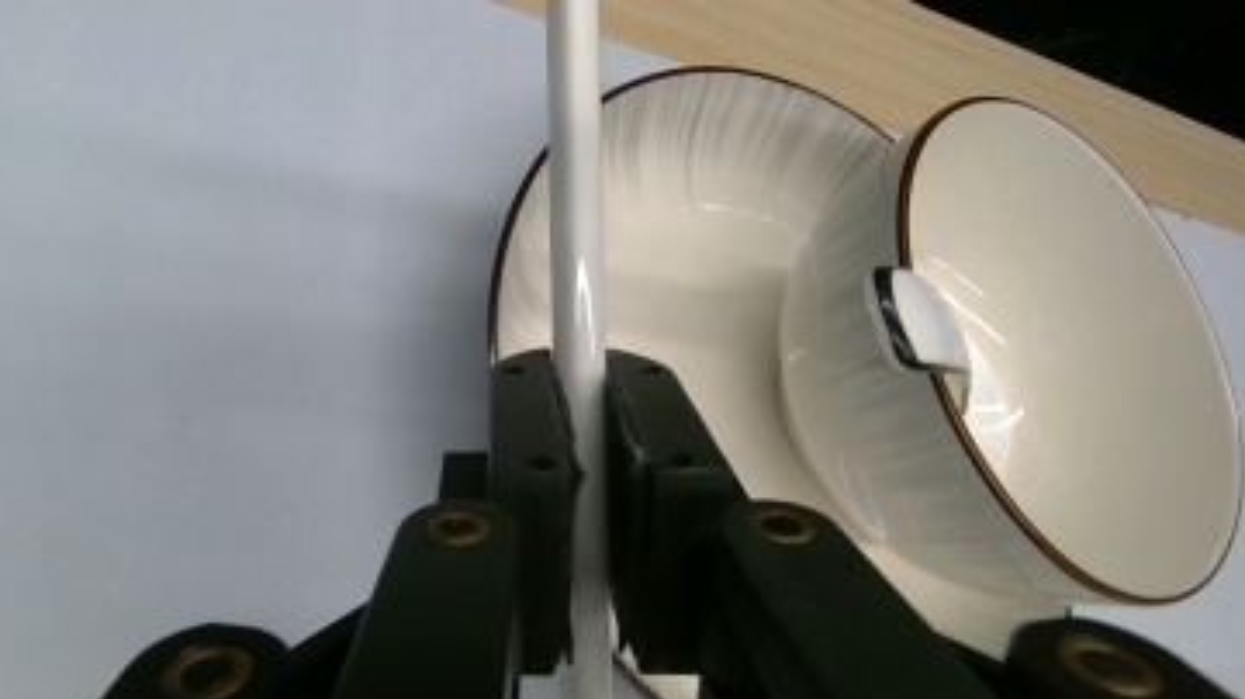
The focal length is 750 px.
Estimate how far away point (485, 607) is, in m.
0.064
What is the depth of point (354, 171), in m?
0.186
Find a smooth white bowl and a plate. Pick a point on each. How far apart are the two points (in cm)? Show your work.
Smooth white bowl: pixel (1063, 493), depth ~ 19.3 cm
Plate: pixel (731, 150), depth ~ 21.6 cm
Gap across the image ~ 12.5 cm
Depth gap = 21.6 - 19.3 = 2.3 cm
Total distance = sqrt(gap across the image**2 + depth gap**2) = sqrt(12.5**2 + 2.3**2) = 12.7 cm
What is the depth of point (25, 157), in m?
0.155
